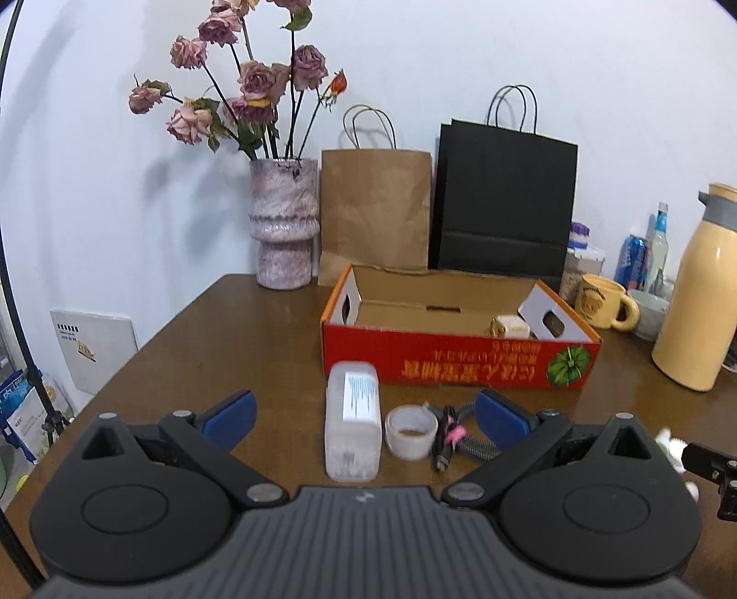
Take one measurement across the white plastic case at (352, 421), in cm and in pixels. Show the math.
Physical span ≈ 4.0 cm
Endpoints: (325, 421), (381, 422)
Span in the image = √((381 - 325)² + (422 - 421)²) = 56 px
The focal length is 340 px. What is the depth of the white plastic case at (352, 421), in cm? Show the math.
Distance = focal length × physical span / span in the image = 340 × 4.0 / 56 = 24.3 cm
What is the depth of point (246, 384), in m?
0.358
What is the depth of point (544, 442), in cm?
7.6
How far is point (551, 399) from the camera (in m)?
0.352
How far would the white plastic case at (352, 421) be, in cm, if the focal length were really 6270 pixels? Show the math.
Distance = focal length × physical span / span in the image = 6270 × 4.0 / 56 = 447.9 cm
